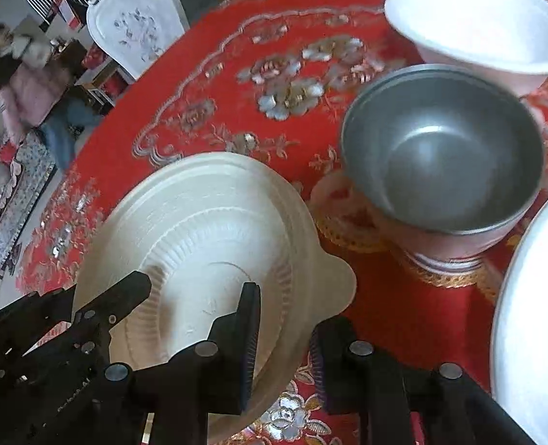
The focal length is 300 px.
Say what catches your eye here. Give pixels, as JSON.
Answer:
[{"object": "pale patterned dish", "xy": [441, 260]}, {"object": "person", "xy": [23, 94]}]

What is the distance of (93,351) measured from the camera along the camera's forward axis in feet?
0.329

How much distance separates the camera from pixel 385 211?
109mm

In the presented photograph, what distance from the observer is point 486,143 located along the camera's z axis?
13.2 cm

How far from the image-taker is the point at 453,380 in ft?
0.207

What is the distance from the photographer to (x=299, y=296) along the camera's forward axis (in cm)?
9.8

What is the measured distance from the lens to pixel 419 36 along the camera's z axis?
140 millimetres

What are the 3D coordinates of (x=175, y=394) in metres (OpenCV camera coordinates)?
(-0.025, 0.043, 0.063)

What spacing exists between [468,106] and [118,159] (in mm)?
350

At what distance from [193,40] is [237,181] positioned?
0.409 metres

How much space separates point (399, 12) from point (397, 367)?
22.1cm

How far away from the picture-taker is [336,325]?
95mm

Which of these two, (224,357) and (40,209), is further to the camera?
(40,209)

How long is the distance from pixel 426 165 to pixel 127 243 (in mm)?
186

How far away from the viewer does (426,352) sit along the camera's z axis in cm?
11.7

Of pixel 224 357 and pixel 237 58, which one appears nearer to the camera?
pixel 224 357

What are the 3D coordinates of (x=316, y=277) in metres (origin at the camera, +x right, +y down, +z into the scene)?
(0.014, 0.019, 0.100)

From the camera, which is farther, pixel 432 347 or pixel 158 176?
pixel 158 176
